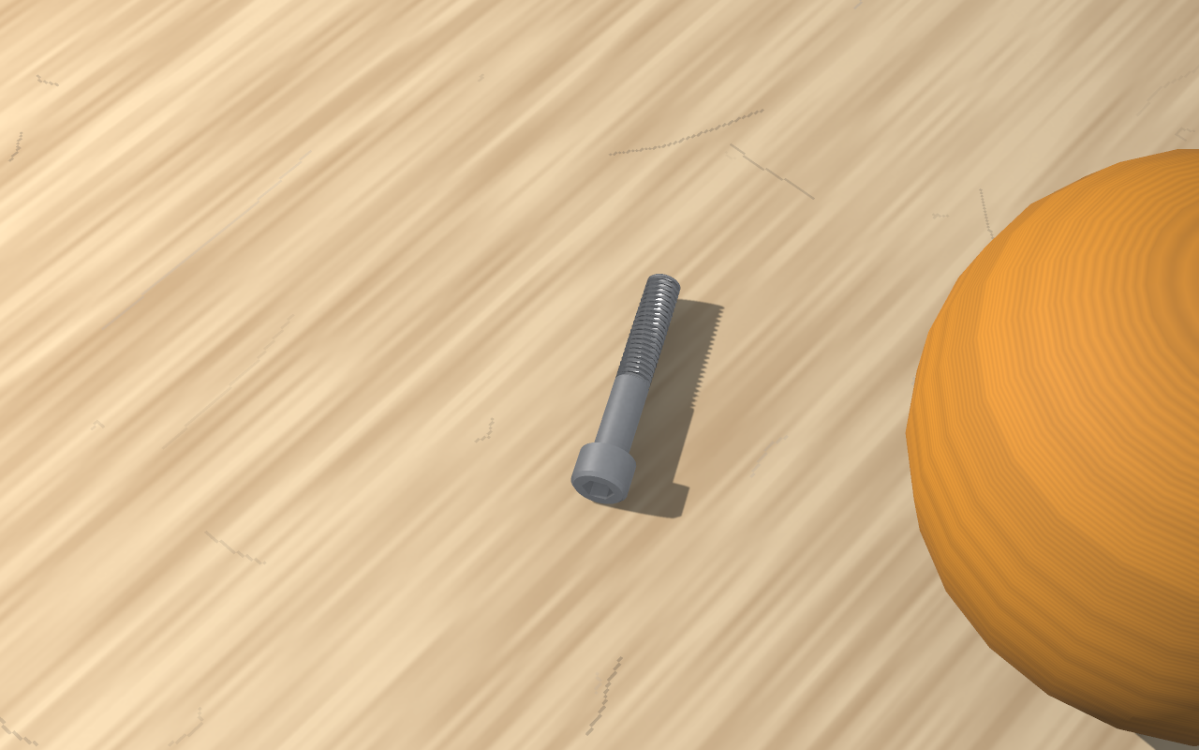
### Of the spot at x=957, y=588 and the bolt at x=627, y=398, is the latter farther from the camera? Return a boolean.
true

### What's the range from the camera to the spot at x=974, y=428, in m?
approx. 0.261 m

### What's the as-the-crow-flies distance from the bolt at x=627, y=398 to the spot at x=1181, y=609, in m?
approx. 0.102 m

### Which is nearer in depth, the spot at x=1181, y=609 or the spot at x=666, y=545?
the spot at x=1181, y=609

### camera to the spot at x=931, y=385 distance pls
(in m)
approx. 0.273 m

### what depth is the spot at x=946, y=447 at
(in m)
approx. 0.267 m

